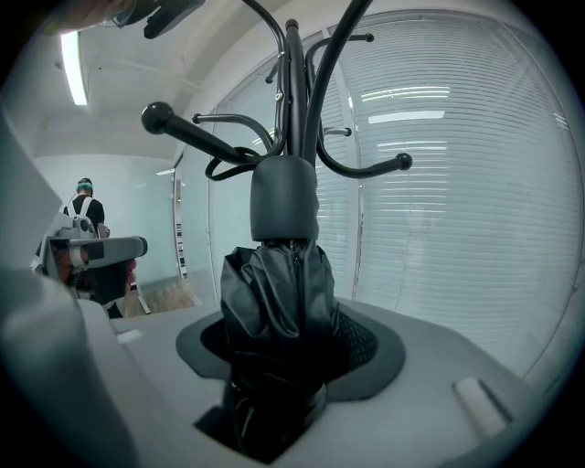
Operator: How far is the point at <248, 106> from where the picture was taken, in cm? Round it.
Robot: The depth is 80 cm.
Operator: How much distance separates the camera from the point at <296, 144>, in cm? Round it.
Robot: Its depth is about 12 cm.
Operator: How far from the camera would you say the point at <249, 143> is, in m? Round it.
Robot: The point at <249, 143> sits about 0.79 m away.
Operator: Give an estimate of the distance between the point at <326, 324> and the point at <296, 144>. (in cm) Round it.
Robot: That's roughly 15 cm.
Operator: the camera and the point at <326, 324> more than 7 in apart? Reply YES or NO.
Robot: NO
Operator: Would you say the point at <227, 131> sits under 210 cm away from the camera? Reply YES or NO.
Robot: YES
